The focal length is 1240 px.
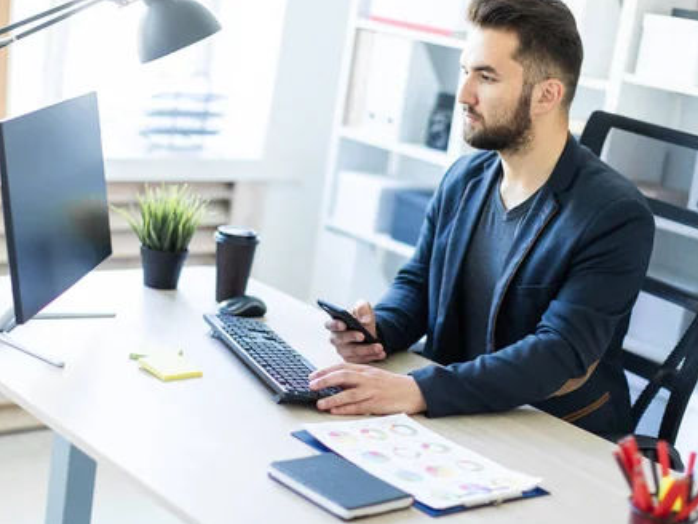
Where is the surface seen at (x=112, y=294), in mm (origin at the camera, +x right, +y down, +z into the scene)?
(-455, 63, 2386)

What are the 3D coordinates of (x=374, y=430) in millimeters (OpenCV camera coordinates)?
(38, 251, 1850)

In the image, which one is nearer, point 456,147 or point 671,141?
point 671,141

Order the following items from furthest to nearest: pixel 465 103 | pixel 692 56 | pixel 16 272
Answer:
pixel 692 56 → pixel 465 103 → pixel 16 272

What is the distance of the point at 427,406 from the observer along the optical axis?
1.95 m

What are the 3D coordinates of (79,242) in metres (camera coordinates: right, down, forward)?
(-0.48, -0.04, 2.20)

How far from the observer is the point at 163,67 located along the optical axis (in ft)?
12.8

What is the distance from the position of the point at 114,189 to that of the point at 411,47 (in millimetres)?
969

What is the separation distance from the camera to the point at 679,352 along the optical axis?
7.43 feet

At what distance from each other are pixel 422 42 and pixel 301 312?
4.91 feet

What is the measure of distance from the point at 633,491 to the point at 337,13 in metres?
2.83

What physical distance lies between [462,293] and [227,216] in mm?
1707

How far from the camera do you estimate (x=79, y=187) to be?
2.19m

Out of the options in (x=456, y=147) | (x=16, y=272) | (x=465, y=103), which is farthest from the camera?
(x=456, y=147)

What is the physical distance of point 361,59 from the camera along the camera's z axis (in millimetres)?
3847

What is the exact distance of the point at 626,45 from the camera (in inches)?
125

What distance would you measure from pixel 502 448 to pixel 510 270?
44cm

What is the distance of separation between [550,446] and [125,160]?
199cm

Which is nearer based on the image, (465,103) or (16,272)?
(16,272)

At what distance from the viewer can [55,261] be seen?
2.08 m

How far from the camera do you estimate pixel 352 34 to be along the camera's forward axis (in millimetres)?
3851

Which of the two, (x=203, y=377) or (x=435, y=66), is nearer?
(x=203, y=377)

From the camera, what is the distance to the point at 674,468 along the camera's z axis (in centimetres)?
206
